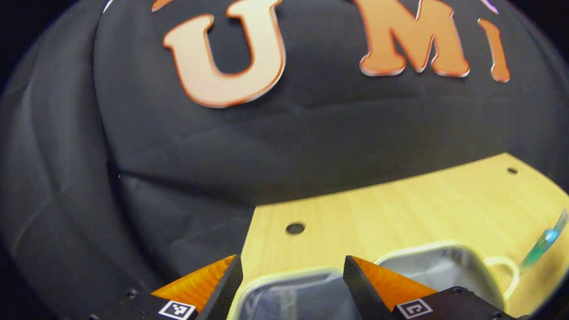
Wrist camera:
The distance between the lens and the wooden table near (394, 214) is 50.2 centimeters.
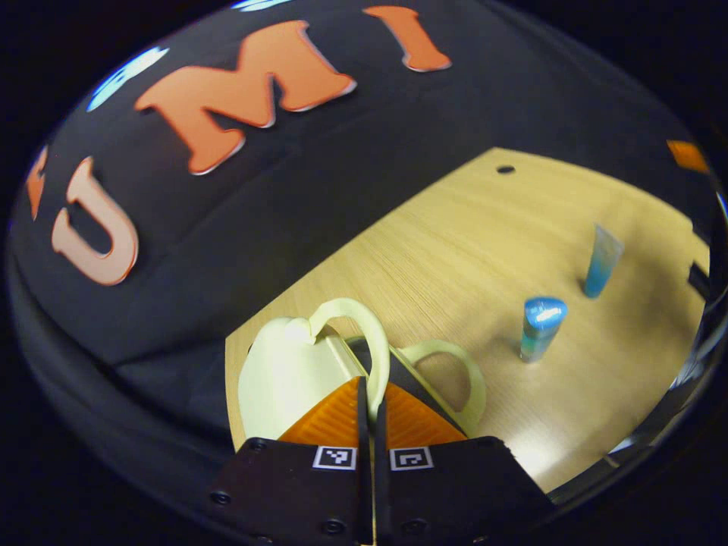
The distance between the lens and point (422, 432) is 7.8 centimeters.
